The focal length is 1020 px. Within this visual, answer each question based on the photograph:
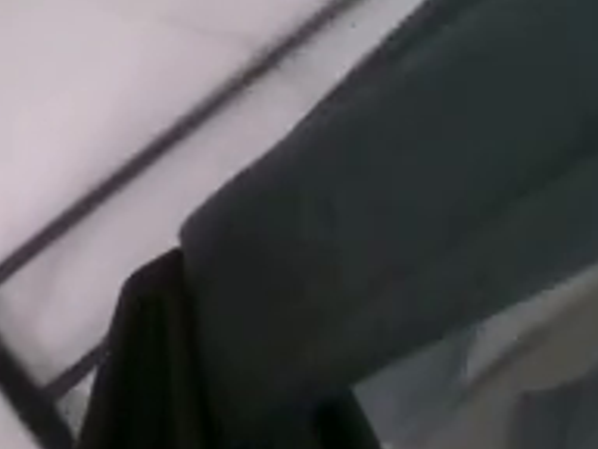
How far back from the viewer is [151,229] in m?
1.07

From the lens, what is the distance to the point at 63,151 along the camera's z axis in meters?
1.11

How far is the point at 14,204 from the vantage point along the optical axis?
1091 mm

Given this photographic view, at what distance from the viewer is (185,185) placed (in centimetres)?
109.3

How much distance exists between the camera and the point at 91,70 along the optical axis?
1151mm

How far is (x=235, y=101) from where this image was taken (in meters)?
1.13

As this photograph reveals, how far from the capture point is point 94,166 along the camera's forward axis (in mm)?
1105

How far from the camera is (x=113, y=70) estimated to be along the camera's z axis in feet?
3.77
